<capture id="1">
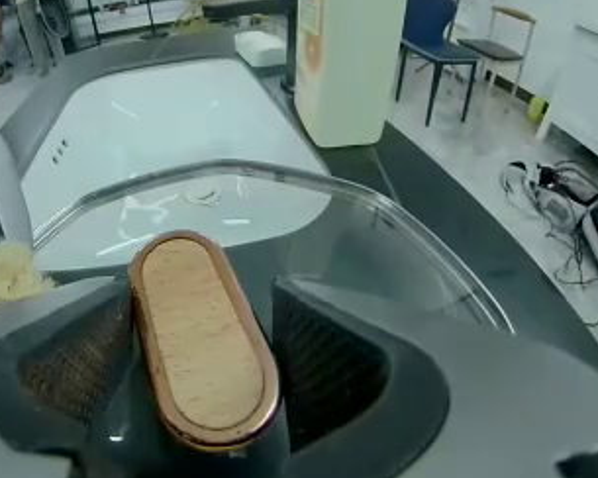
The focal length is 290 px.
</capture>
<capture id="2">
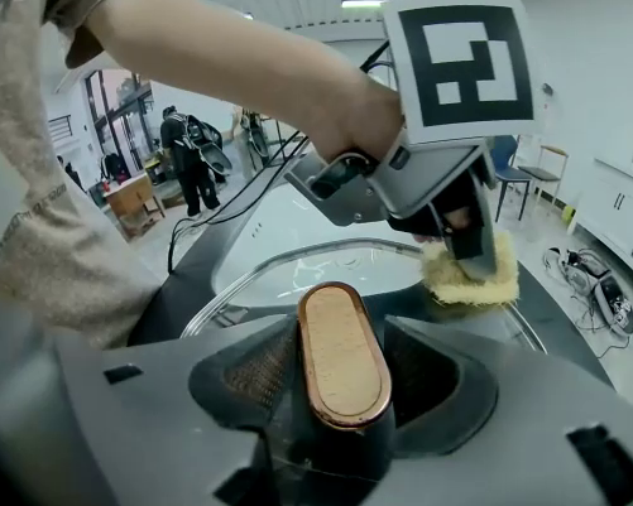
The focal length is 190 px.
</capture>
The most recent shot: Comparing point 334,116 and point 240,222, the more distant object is point 240,222.
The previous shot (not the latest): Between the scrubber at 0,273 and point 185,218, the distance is one hundred thirty millimetres.
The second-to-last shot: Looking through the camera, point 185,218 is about two hundred six millimetres away.
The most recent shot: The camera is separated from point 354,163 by one hundred fifteen millimetres.
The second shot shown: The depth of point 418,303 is one hundred sixty-six millimetres.
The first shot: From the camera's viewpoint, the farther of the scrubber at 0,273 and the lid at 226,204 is the lid.
